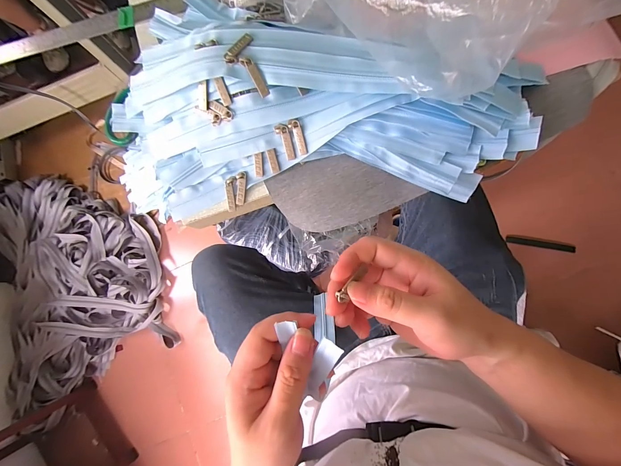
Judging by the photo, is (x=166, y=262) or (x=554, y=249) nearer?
(x=554, y=249)

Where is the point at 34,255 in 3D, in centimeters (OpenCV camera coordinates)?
(-110.8, 8.9, 108.9)

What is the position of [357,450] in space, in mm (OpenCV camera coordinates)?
(47, 218, 272)

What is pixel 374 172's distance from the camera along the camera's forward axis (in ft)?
1.03

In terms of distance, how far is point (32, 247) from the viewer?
3.581 ft

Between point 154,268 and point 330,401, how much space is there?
3.097ft

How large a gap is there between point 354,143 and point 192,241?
3.361 ft

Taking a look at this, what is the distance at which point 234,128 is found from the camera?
29.4cm

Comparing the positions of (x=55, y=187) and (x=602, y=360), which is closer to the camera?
(x=602, y=360)

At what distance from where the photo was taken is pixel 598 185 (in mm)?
939

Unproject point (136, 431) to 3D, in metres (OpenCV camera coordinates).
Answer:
(-0.650, 0.744, 1.016)

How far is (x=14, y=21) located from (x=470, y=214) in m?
1.71

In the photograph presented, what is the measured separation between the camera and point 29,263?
43.20 inches

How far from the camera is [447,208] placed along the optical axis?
47.5 centimetres

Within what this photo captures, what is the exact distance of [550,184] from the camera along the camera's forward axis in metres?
1.06

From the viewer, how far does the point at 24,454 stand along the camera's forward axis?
3.307 ft

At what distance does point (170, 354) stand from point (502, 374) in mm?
1123

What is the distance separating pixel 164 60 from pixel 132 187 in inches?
32.69

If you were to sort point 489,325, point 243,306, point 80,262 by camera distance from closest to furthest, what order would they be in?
point 489,325 < point 243,306 < point 80,262

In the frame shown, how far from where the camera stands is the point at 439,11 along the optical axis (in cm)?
17.4

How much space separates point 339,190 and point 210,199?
0.16 meters

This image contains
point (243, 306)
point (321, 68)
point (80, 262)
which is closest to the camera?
point (321, 68)
